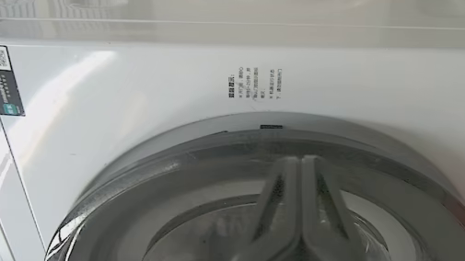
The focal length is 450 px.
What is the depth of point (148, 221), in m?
0.405
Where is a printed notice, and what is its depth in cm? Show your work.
Position in the image: (256, 81)
Edge pixels: (226, 82), (283, 82)
Size in the image = 283 − 226 = 57 px
Real size ≈ 4.6 cm
Depth = focal length × real size ÷ size in the image = 450 × 4.6 ÷ 57 = 36.3 cm
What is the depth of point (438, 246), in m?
0.405
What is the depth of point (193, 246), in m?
0.468
